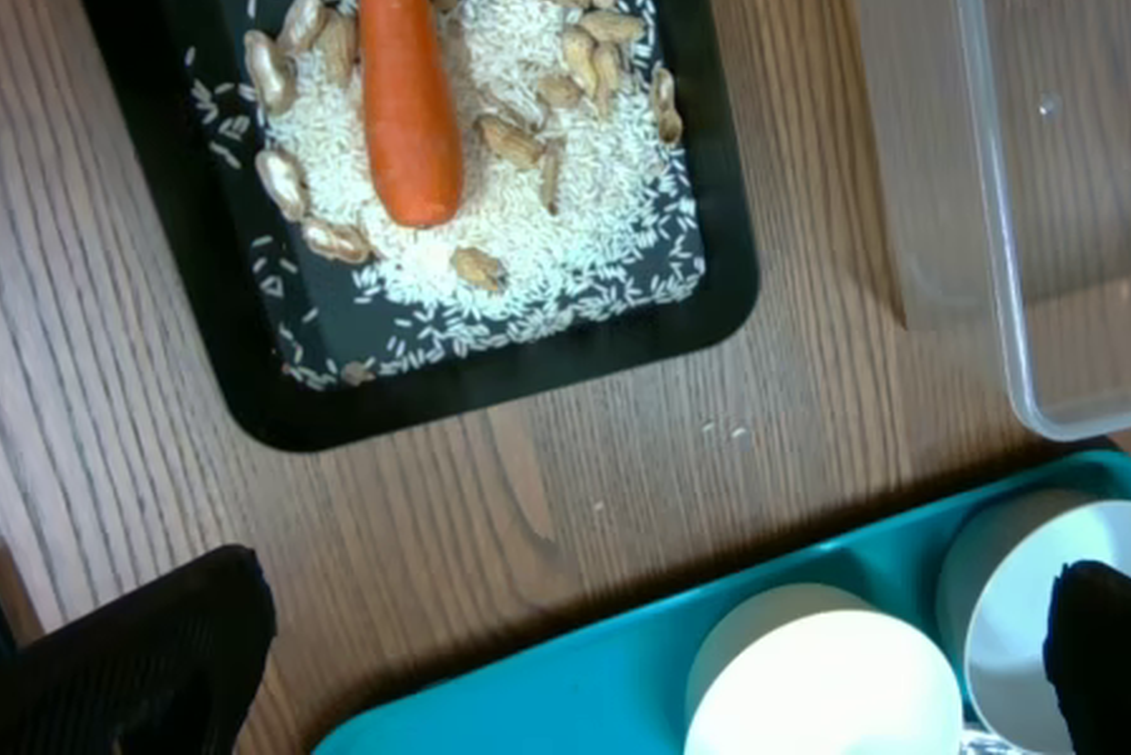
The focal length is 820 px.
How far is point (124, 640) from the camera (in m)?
0.07
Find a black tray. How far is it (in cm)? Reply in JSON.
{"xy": [296, 417], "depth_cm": 29.6}
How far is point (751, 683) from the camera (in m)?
0.32
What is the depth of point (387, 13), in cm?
26.6
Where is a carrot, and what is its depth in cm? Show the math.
Location: (415, 140)
Opposite edges: (361, 41), (434, 31)
Size in pixels = sqrt((434 - 361)^2 + (41 - 31)^2) = 74 px
Actual size: about 2.3 cm
Distance from the camera = focal length * actual size / size in pixels = 820 * 2.3 / 74 = 25.5 cm
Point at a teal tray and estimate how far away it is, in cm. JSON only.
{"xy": [576, 695], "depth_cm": 35.3}
